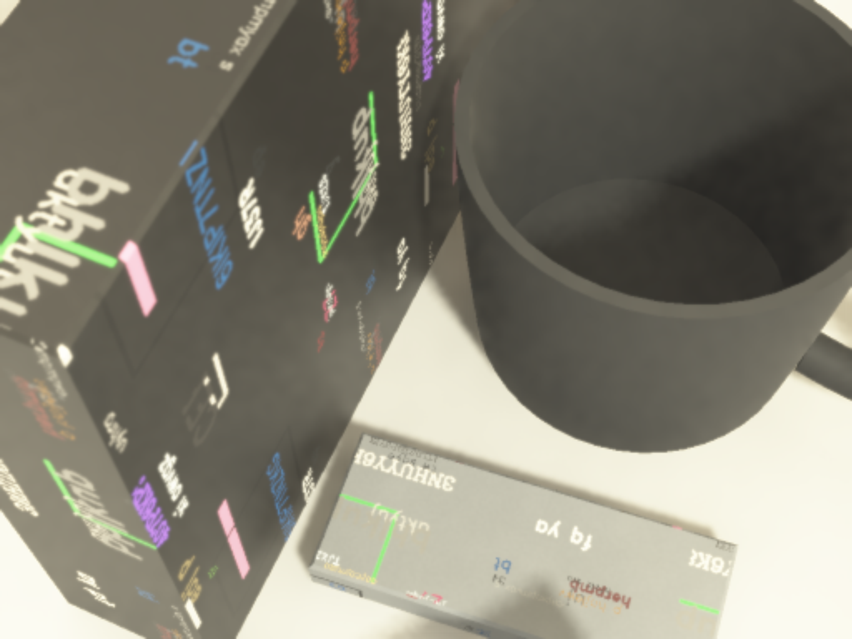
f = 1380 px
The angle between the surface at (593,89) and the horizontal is 85°.
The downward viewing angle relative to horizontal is 60°.
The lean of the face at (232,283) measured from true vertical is 0°.
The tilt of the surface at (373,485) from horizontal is 0°.
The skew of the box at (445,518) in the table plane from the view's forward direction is 71°.
